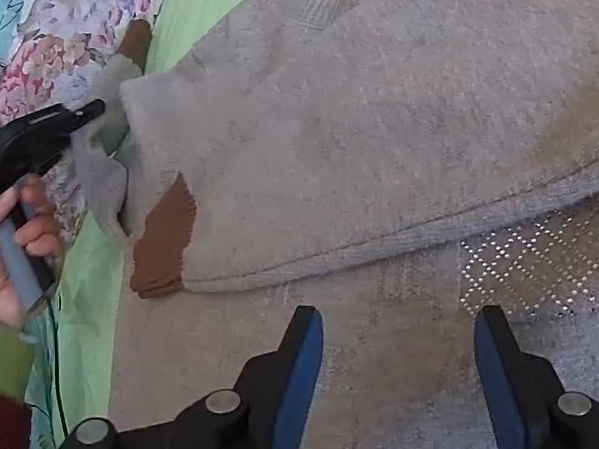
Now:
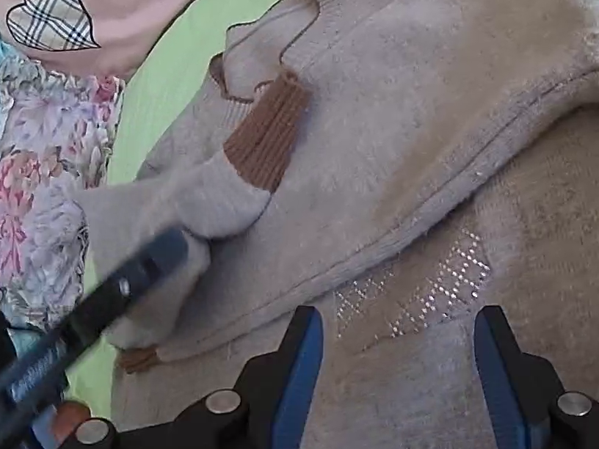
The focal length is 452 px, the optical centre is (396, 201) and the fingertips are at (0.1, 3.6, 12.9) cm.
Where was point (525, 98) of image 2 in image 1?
out of view
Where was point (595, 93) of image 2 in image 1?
out of view
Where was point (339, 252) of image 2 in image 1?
[480, 192]
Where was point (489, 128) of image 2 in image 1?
out of view
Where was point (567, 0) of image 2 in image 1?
out of view
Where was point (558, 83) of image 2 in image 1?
out of view
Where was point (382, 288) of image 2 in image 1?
[533, 247]
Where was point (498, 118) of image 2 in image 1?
out of view
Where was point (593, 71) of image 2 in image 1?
out of view
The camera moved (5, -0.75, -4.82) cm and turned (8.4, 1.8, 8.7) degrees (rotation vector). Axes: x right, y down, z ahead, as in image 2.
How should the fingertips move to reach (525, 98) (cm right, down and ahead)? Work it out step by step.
Same point in image 1: out of view, so can't triangulate
Estimated depth ≈ 14.6 cm
Right of the camera ≈ 4.4 cm
Down from the camera ≈ -3.5 cm
Offset = (right, down, depth) - fingertips = (4.4, -3.5, 14.6) - (0.1, 3.6, 12.9) = (4.3, -7.1, 1.7) cm
Would closing now pinch that exact spot? no
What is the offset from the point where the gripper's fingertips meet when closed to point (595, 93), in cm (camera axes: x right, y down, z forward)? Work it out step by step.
Same point in image 1: out of view, so can't triangulate
Estimated depth ≈ 13.1 cm
Right of the camera ≈ 6.4 cm
Down from the camera ≈ -3.4 cm
Offset = (right, down, depth) - fingertips = (6.4, -3.4, 13.1) - (0.1, 3.6, 12.9) = (6.3, -7.0, 0.2) cm
Would closing now pinch that exact spot? no
